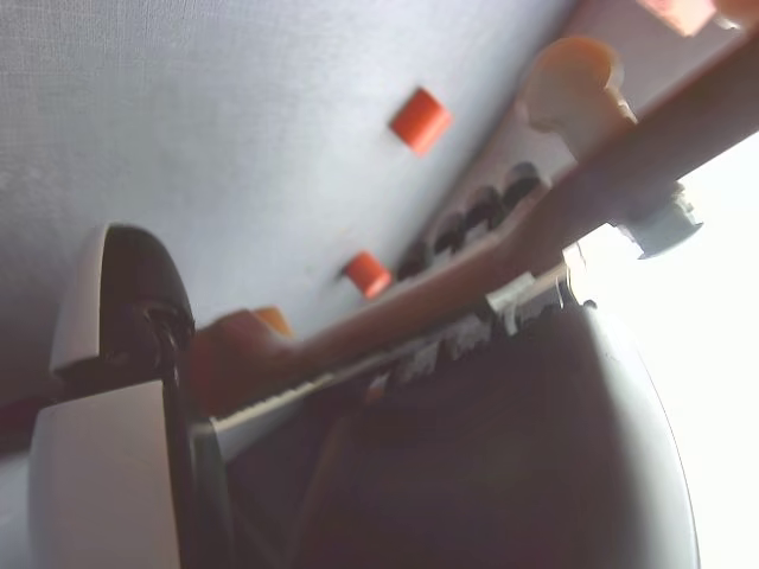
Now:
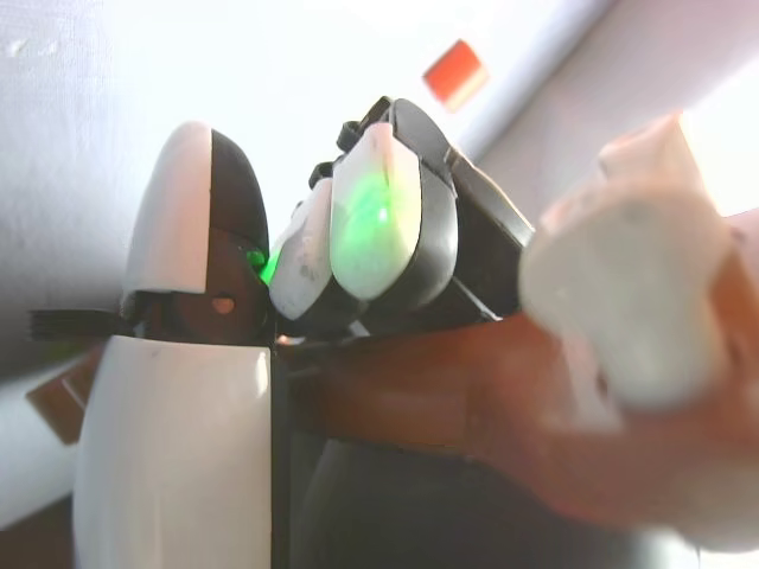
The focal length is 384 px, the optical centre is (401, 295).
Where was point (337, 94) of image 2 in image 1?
[307, 160]
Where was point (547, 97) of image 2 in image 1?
[511, 120]
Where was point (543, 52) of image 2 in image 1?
[501, 82]
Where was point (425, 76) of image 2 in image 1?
[389, 127]
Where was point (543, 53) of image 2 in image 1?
[502, 83]
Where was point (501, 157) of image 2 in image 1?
[475, 180]
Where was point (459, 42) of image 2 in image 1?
[418, 92]
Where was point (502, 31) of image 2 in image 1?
[458, 73]
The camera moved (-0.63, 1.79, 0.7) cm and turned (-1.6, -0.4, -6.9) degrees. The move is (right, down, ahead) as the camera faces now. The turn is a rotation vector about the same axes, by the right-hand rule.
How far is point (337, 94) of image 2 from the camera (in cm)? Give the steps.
Same point in image 1: (307, 160)
Lens distortion: small
Without the rotation = (307, 160) rotated by (1.6, 0.4, 6.9) degrees = (327, 138)
Disparity in y = 138 - 94 = 44 px
Pixels from centre = 138 - 295 = -157 px
Depth = (focal length * move down - pixels from centre * move ahead) / disparity = (384 * 1.79 - (-157) * 0.7) / 44 = (687.36 - (-109.9)) / 44 = 797.26 / 44 = 18.1 cm
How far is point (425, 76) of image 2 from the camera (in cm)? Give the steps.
Same point in image 1: (389, 127)
Lens distortion: small
Without the rotation = (389, 127) rotated by (1.6, 0.4, 6.9) degrees = (413, 114)
Disparity in y = 114 - 76 = 38 px
Pixels from centre = 114 - 295 = -181 px
Depth = (focal length * move down - pixels from centre * move ahead) / disparity = (384 * 1.79 - (-181) * 0.7) / 38 = (687.36 - (-126.7)) / 38 = 814.06 / 38 = 21.4 cm
